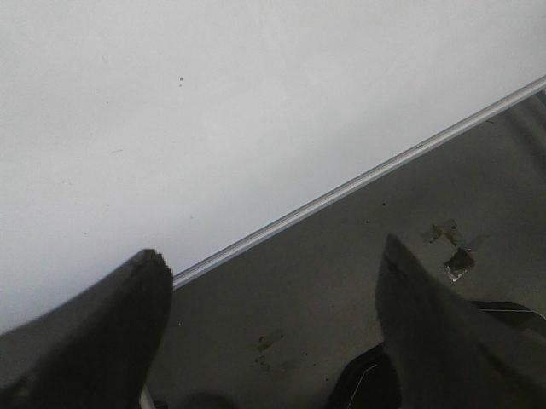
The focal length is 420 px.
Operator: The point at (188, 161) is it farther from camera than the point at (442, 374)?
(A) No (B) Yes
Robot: B
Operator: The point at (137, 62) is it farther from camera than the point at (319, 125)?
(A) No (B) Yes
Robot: A
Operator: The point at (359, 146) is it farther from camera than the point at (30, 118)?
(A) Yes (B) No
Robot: A
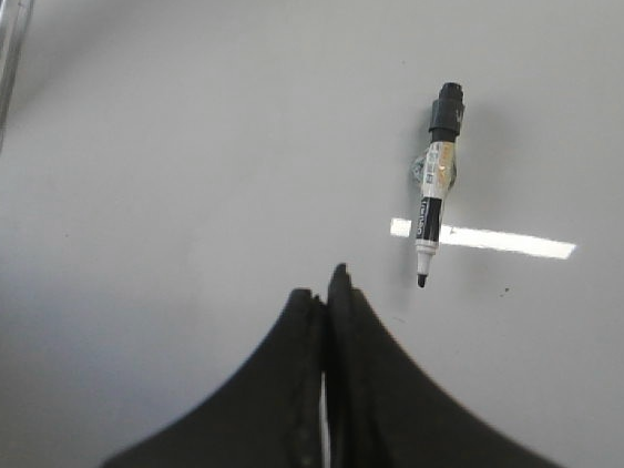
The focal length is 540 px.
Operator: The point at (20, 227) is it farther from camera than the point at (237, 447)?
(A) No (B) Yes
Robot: B
